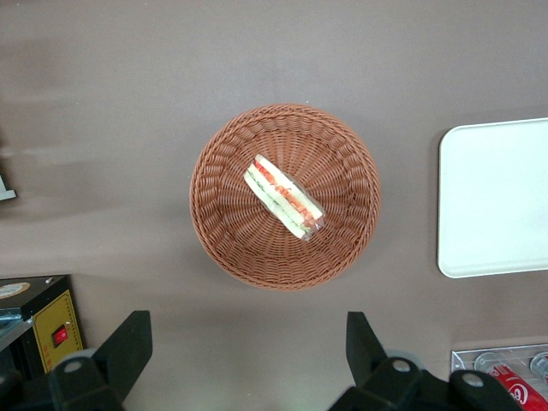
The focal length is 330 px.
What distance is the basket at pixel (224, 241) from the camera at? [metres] 0.554 m
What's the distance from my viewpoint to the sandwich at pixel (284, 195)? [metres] 0.470 m
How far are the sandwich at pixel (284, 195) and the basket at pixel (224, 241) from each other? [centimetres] 14.8 cm
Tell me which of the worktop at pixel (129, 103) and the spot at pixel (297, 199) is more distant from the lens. the worktop at pixel (129, 103)
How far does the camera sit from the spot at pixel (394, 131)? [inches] 21.3 in
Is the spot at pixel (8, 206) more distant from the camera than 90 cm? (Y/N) N
